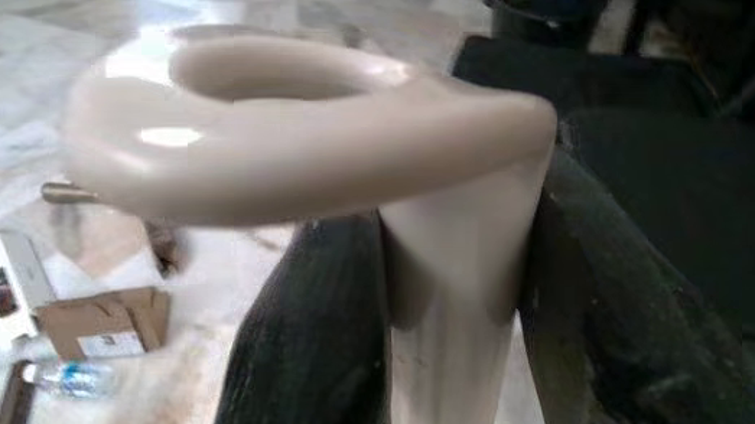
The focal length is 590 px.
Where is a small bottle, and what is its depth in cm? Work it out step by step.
Position in the image: (75, 380)
Opposite edges: (26, 380), (114, 380)
Span in pixels = 114 - 26 = 88 px
Actual span ≈ 12.8 cm
Distance = focal length × actual span / span in pixels = 590 × 12.8 / 88 = 85.8 cm
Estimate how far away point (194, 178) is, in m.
0.062
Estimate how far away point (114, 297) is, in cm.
89.4
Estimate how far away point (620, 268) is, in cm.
6.3
